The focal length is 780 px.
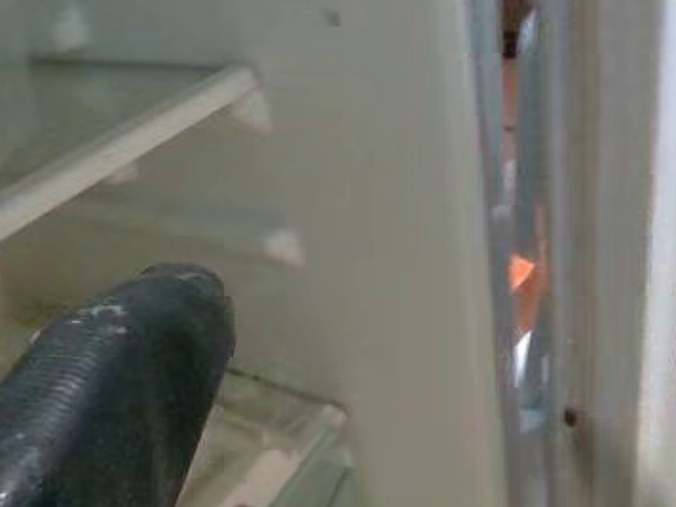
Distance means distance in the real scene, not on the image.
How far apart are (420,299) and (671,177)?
0.402ft

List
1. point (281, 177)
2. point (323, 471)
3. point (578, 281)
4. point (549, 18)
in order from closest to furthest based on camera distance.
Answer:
point (549, 18)
point (578, 281)
point (281, 177)
point (323, 471)

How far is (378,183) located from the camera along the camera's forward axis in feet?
0.989

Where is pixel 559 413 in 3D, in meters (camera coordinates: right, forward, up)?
(0.098, 0.326, -0.071)

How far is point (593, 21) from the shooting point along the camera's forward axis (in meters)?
0.226

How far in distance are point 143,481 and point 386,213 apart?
237 millimetres

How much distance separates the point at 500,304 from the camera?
1.020 feet

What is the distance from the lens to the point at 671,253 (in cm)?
25.1

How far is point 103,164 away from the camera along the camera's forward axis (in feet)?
0.835

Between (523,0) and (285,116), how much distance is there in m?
0.107

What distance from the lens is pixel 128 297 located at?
0.082m

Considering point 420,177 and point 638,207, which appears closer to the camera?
point 638,207

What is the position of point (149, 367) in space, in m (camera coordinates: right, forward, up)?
(-0.018, 0.077, -0.011)

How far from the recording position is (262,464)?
0.351 m

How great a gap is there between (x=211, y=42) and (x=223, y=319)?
0.739ft

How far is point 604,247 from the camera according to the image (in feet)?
0.875

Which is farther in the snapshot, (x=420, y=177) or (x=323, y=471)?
(x=323, y=471)

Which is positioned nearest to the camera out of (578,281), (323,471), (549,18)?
(549,18)

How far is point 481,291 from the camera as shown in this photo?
307mm

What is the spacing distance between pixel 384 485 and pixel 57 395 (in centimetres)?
36.8

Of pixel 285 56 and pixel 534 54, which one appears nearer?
pixel 534 54

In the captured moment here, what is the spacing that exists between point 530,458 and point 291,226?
16.0 centimetres

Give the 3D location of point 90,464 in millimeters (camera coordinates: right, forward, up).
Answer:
(-21, 66, -18)
